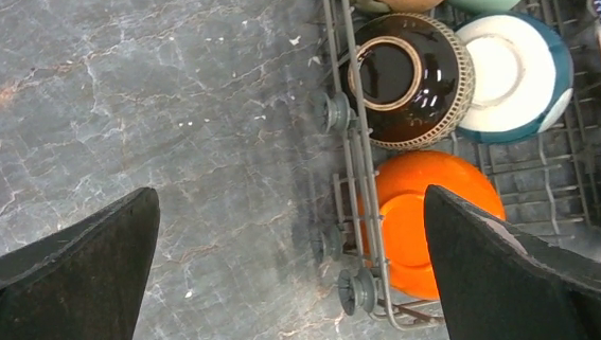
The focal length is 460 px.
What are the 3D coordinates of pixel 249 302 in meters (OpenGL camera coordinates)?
(-0.040, -0.103, -0.365)

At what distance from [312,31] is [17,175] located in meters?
0.26

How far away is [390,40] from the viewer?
319mm

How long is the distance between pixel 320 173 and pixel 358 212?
6.5cm

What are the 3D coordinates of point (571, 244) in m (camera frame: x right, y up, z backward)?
(0.271, -0.074, -0.463)

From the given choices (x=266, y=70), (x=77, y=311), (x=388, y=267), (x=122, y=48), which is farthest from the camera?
(x=266, y=70)

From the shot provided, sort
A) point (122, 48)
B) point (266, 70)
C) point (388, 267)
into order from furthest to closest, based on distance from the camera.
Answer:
point (266, 70)
point (122, 48)
point (388, 267)

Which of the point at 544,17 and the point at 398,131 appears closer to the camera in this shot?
the point at 398,131

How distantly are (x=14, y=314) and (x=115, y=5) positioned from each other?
33.9cm

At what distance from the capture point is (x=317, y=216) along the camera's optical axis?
15.31 inches

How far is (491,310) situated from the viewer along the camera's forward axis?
0.10 m

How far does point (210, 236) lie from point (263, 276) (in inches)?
2.10

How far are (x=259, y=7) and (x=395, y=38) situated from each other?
0.14 m

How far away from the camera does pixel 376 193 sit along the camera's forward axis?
12.10 inches

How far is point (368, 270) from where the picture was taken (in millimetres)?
303

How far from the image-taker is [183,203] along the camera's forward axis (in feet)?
1.17

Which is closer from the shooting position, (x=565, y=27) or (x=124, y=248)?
(x=124, y=248)

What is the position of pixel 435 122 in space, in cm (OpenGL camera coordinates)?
(9.8, 3.5, -33.3)

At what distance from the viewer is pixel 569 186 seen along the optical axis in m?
0.46

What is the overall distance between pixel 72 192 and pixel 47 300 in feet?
0.92

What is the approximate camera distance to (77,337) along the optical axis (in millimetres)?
95

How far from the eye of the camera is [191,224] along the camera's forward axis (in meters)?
0.36

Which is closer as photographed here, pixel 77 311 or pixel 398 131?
pixel 77 311
